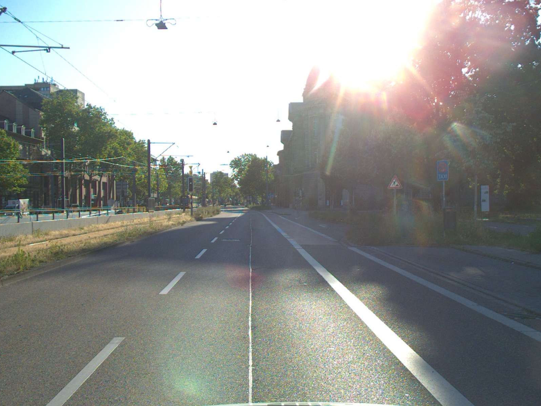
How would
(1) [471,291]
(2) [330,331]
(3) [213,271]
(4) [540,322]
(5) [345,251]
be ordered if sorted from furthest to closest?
(5) [345,251], (3) [213,271], (1) [471,291], (4) [540,322], (2) [330,331]

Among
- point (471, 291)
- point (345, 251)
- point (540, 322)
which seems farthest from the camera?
point (345, 251)

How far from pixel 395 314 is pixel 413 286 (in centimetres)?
269

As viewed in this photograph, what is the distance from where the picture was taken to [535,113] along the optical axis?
42.2 metres

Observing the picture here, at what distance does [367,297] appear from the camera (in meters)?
8.96

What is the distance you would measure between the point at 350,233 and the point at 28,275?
527 inches

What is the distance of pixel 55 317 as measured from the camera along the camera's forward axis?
737 cm

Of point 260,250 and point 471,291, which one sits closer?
point 471,291

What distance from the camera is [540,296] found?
28.7 ft

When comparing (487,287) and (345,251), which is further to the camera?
(345,251)

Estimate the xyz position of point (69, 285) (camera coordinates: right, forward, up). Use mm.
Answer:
(-3684, 10096, -1437)

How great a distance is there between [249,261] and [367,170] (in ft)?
110

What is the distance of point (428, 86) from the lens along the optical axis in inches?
1536

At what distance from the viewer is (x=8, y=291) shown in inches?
369

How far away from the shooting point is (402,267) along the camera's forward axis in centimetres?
1294

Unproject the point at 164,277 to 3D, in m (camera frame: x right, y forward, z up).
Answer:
(-2.19, 11.36, -1.47)

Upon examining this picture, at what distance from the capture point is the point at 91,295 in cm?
896

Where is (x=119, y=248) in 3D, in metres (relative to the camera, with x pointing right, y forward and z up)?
(-4.97, 18.09, -1.41)

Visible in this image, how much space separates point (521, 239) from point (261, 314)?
11018 millimetres

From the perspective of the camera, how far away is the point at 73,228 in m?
27.2

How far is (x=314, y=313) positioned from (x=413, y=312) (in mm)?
1435

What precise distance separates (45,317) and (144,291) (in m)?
2.27

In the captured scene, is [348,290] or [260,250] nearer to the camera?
[348,290]
